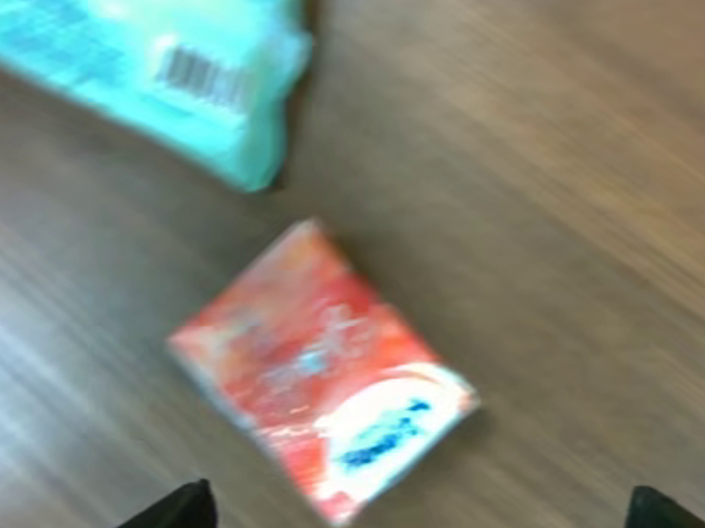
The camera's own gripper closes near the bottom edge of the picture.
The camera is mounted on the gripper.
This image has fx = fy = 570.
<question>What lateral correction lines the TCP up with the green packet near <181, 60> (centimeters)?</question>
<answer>7.0 centimeters left</answer>
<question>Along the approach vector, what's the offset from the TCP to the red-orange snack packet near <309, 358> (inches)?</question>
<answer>2.5 inches</answer>
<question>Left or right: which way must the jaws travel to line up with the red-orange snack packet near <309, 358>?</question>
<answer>Left</answer>
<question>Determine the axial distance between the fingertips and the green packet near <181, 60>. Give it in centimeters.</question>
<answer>10.7 centimeters</answer>
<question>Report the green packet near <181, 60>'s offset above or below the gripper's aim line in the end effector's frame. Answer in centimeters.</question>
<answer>6.7 centimeters up</answer>
